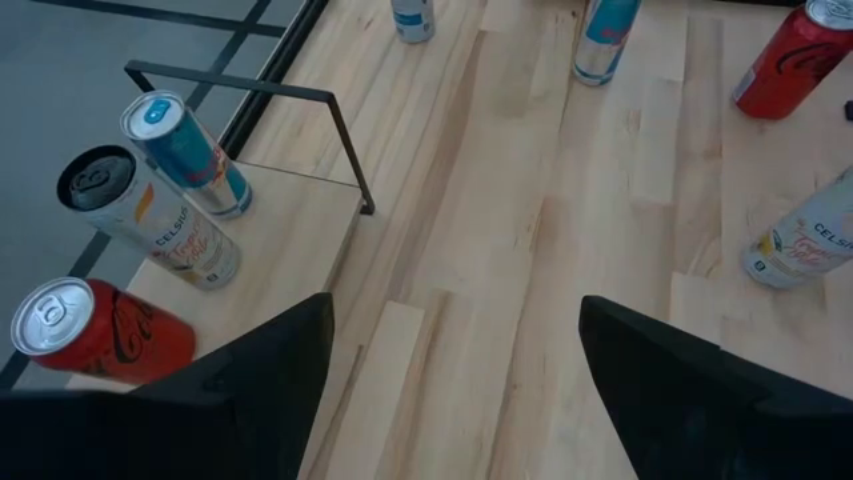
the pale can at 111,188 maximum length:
15.8 cm.
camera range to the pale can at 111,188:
29.2 cm.
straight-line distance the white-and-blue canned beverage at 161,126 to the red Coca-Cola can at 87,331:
16.5 cm.
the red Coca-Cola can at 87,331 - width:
6.5 cm.
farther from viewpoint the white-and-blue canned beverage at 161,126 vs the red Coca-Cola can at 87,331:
The white-and-blue canned beverage.
